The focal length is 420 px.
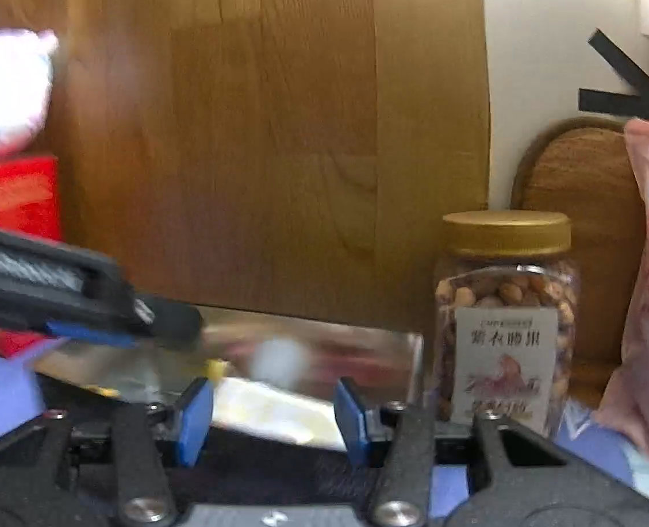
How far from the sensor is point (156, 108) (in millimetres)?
354

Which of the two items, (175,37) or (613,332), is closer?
(613,332)

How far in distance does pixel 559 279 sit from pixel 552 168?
0.11m

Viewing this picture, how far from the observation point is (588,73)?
26.7cm

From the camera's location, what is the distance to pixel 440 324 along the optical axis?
0.854ft

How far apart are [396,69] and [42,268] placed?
0.931 feet

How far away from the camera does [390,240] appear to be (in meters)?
0.35

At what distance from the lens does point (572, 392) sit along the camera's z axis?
1.006 feet

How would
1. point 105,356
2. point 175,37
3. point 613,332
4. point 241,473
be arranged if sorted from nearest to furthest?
point 241,473
point 105,356
point 613,332
point 175,37

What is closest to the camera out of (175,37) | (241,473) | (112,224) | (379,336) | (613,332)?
(241,473)

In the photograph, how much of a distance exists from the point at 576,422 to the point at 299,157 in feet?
0.99

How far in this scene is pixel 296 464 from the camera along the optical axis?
155mm

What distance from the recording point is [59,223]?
1.385 ft

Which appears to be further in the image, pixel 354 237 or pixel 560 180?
pixel 354 237

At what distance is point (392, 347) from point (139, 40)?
344 mm

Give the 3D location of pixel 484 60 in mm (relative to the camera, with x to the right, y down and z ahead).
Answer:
(126, -155, 286)

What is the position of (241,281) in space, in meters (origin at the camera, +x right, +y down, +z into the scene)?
(-0.077, 0.017, 0.393)

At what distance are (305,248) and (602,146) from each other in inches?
10.35

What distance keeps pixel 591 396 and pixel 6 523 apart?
382 mm

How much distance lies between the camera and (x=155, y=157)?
37.0 cm

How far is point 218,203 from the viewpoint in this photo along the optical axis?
1.220ft

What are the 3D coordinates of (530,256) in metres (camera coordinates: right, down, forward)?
(0.120, -0.005, 0.229)

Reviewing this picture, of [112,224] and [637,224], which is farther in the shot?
[112,224]
